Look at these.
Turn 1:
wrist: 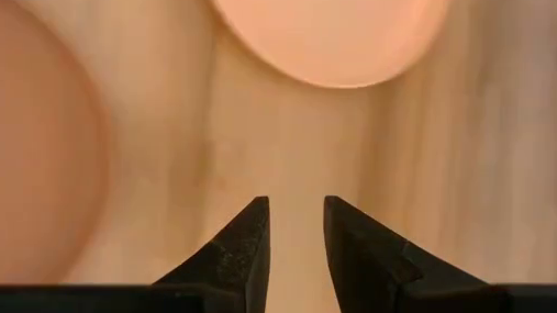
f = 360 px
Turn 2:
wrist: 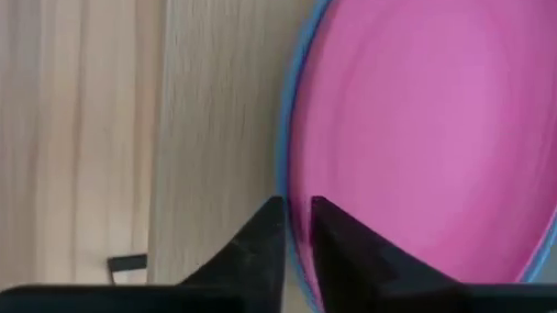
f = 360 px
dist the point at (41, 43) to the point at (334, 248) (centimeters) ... 24
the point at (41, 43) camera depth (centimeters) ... 22
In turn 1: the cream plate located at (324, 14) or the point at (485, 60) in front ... cream plate located at (324, 14)
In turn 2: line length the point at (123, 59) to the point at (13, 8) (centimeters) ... 7
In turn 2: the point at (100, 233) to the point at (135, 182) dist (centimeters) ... 4
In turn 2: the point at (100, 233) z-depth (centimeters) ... 26
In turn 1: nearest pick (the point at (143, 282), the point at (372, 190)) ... point at (143, 282)
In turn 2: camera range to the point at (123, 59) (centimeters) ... 25
